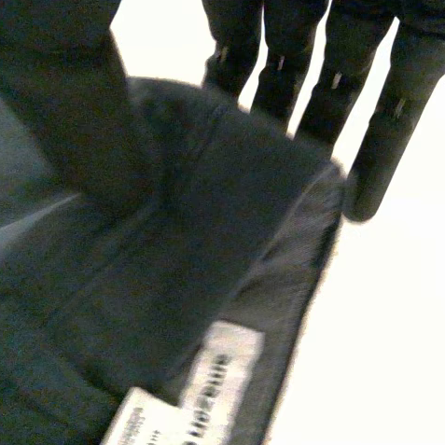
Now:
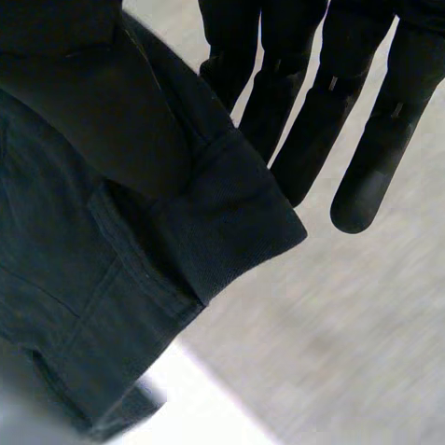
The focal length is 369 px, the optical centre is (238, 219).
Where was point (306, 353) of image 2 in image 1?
out of view
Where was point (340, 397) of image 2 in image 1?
out of view
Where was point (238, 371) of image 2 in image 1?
out of view
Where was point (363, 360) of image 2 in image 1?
out of view
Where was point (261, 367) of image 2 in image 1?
out of view
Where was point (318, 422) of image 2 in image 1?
out of view
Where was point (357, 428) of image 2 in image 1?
out of view
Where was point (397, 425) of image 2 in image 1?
out of view
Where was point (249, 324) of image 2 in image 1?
out of view
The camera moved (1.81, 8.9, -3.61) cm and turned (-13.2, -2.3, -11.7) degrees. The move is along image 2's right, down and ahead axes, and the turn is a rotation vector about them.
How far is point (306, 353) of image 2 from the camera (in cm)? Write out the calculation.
Same point in image 1: out of view, so can't triangulate
Estimated depth ≈ 53.7 cm
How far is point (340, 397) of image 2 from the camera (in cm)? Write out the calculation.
Same point in image 1: out of view, so can't triangulate
Estimated depth ≈ 52.6 cm
